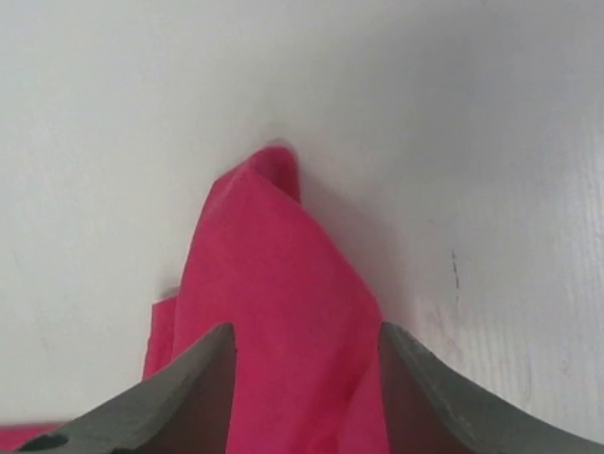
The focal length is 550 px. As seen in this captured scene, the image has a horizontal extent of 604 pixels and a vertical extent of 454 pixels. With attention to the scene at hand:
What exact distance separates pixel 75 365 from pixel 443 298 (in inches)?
8.01

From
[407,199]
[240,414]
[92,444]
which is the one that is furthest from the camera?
[240,414]

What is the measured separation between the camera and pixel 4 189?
287mm

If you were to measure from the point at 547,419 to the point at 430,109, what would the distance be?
12.4 cm

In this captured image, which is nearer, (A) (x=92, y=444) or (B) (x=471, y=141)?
(A) (x=92, y=444)

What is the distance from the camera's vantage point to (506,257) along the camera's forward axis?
19.7cm

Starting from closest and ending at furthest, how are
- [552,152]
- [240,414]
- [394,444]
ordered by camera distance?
1. [394,444]
2. [552,152]
3. [240,414]

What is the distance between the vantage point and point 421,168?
0.202 m

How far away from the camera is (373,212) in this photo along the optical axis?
0.213 metres

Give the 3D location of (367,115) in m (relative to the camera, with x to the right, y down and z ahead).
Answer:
(0.024, -0.040, 0.206)

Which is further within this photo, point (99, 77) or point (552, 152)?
point (99, 77)

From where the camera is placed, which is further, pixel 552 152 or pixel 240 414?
pixel 240 414

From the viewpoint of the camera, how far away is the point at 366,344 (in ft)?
0.702

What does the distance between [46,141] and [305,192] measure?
13.5 centimetres

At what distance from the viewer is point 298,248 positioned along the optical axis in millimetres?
207

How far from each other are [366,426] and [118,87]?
178 mm

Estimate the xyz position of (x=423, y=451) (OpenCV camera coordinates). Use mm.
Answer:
(21, 39, 92)

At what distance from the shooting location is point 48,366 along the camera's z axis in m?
0.306

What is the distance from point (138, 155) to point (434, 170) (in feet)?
0.429

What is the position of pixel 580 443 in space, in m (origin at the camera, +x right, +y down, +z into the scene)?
(0.038, 0.029, 0.072)

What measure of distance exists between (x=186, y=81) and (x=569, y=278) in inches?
6.53

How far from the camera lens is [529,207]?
0.191 meters

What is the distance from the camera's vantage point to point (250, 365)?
226mm
